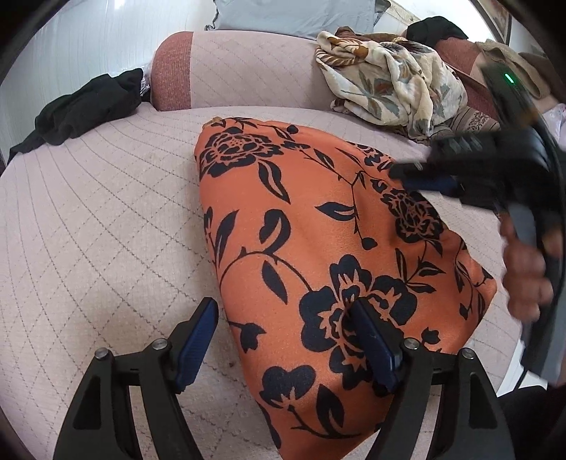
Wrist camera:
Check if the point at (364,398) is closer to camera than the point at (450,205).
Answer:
Yes
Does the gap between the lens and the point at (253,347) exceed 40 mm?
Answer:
Yes
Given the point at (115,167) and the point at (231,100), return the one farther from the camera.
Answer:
It would be the point at (231,100).
